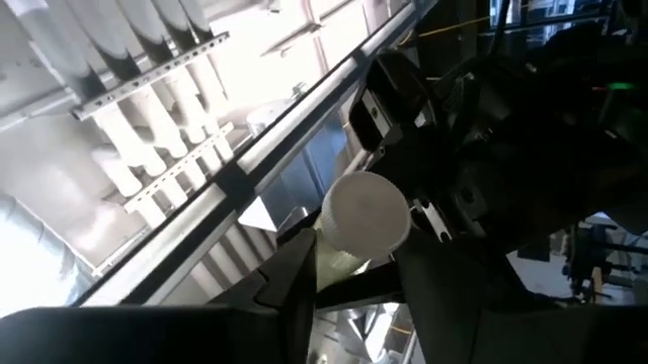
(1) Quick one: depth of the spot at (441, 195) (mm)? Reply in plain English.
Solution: The spot at (441, 195) sits 168 mm from the camera.
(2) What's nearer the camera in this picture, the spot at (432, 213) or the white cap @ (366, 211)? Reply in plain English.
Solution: Between the spot at (432, 213) and the white cap @ (366, 211), the one closer to the camera is the white cap @ (366, 211).
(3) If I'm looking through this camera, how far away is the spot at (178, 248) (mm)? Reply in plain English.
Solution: The camera is separated from the spot at (178, 248) by 1011 mm.
